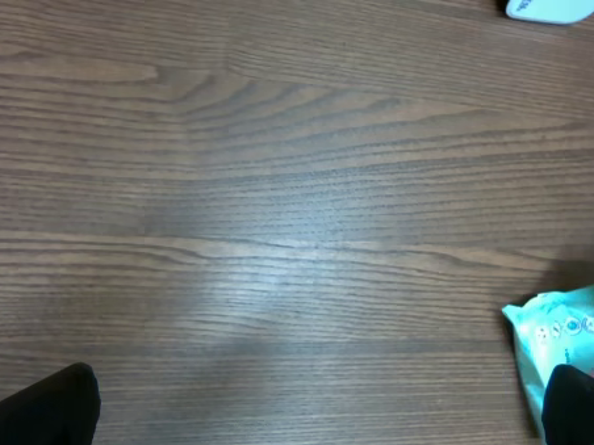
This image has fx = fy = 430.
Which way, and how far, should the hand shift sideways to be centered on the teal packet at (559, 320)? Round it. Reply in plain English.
It comes to 19 centimeters right.
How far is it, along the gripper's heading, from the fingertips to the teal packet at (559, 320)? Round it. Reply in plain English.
That'd be 20 centimeters.
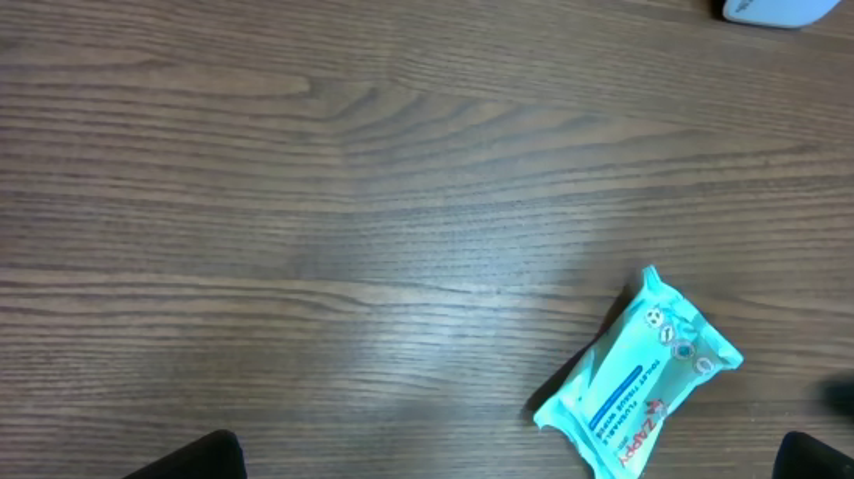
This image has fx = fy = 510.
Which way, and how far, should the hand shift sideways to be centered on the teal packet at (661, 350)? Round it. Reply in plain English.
It comes to 10 centimeters right.
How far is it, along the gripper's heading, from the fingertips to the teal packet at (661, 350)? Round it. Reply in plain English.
That'd be 18 centimeters.
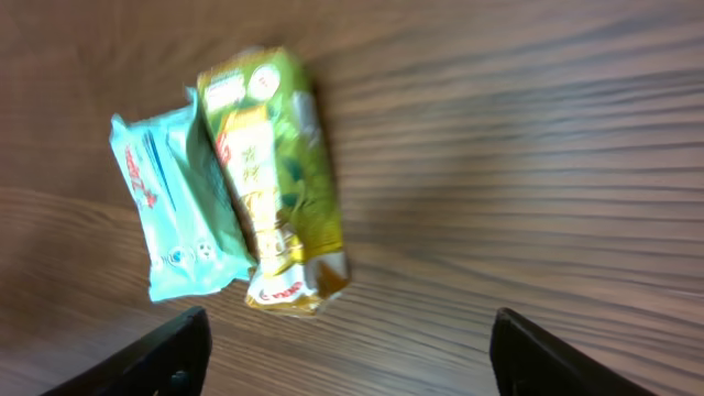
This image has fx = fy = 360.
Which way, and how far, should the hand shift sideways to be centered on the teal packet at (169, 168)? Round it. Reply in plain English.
It comes to 11 centimeters left.
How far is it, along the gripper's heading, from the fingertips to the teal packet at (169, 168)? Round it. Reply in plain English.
That'd be 12 centimeters.
